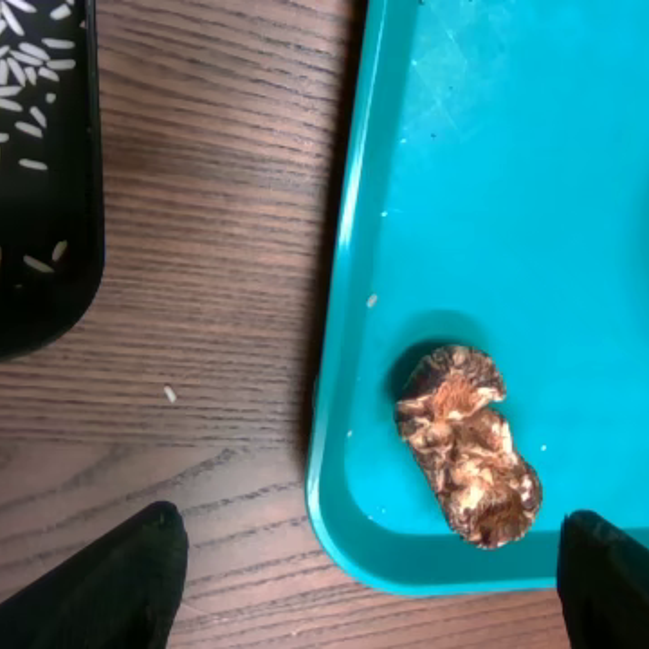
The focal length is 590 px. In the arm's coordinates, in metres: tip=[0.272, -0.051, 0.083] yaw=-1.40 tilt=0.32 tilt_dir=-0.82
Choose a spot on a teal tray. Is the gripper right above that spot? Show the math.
Teal tray: pixel (523, 251)
Spot straight below the gripper: (291, 355)
Offset right in the picture ≈ 0.077 m
Offset up in the picture ≈ 0.029 m
Picture right, in the arm's axes = (cos(yaw), sin(yaw)) = (cos(-1.40), sin(-1.40)) = (0.170, -0.985)
Picture up, in the arm's axes = (-sin(yaw), cos(yaw)) = (0.985, 0.170)
Move = offset right * picture right + offset up * picture up = 0.077 * (0.170, -0.985) + 0.029 * (0.985, 0.170) = (0.042, -0.071) m
Goal = tip + move = (0.272, -0.051) + (0.042, -0.071) = (0.314, -0.122) m
Length of the move = sqrt(0.042^2 + (-0.071)^2) = 0.082 m
Lined up (within 0.02 m)? 0.082 >= 0.02, so no
